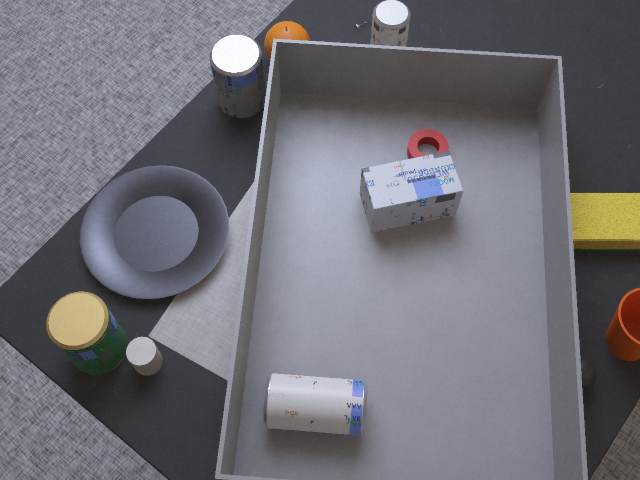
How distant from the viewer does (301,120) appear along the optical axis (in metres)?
1.206

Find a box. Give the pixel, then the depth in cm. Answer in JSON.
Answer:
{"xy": [410, 191], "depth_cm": 107.1}

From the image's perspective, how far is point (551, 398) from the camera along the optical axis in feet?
3.335

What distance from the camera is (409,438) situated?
39.38 inches

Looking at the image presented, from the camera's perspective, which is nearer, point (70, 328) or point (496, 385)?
point (70, 328)

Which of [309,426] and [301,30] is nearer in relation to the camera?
[309,426]

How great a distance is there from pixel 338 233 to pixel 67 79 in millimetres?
1440

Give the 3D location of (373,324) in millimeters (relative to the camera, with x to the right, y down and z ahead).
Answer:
(71, 112, 1065)

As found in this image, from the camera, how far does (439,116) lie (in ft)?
3.964

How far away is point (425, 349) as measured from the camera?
1.050 metres

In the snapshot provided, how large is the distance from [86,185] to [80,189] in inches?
0.74

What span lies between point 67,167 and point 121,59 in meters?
0.374

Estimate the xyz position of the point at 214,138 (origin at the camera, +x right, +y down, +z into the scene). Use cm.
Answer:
(-15.7, -15.1, 119.7)

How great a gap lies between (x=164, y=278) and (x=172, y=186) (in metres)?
0.143

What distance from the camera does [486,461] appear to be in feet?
3.240

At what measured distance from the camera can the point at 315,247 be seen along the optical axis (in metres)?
1.115

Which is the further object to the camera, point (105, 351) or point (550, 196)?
point (550, 196)

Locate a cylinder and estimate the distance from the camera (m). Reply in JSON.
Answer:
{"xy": [144, 356], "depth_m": 1.003}

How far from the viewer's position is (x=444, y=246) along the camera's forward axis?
3.657 feet
